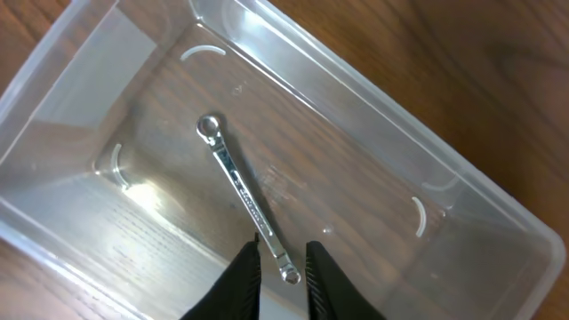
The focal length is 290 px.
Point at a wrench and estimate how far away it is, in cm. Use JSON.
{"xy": [236, 181], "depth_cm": 25.7}
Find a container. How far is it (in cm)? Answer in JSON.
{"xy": [53, 106], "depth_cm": 16.6}
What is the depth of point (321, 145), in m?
0.261
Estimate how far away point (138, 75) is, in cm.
22.8
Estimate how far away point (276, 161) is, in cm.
25.8
